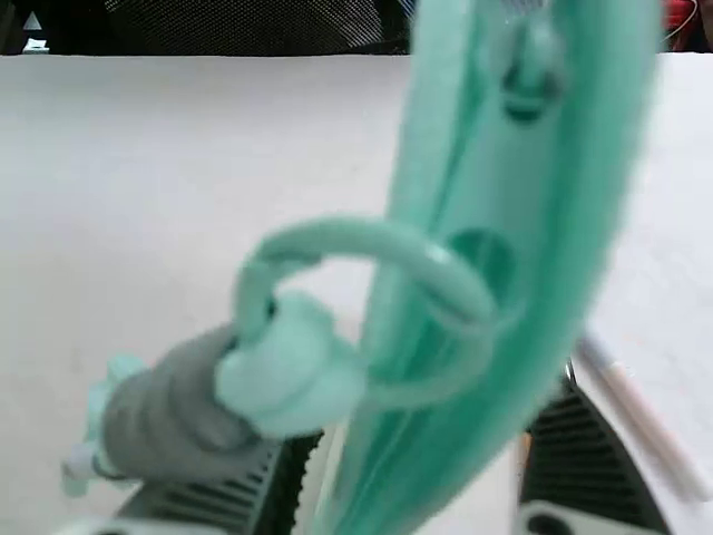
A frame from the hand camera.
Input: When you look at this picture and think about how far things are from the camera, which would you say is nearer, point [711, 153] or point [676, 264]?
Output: Point [676, 264].
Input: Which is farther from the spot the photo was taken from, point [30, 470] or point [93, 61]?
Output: Point [93, 61].
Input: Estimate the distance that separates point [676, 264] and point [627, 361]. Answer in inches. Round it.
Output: 4 in.
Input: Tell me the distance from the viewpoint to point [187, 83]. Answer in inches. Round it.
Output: 16 in.
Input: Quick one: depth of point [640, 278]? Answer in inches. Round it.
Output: 13 in.
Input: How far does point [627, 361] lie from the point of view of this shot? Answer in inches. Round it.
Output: 11 in.
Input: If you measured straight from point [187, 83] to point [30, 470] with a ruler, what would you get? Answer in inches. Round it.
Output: 12 in.
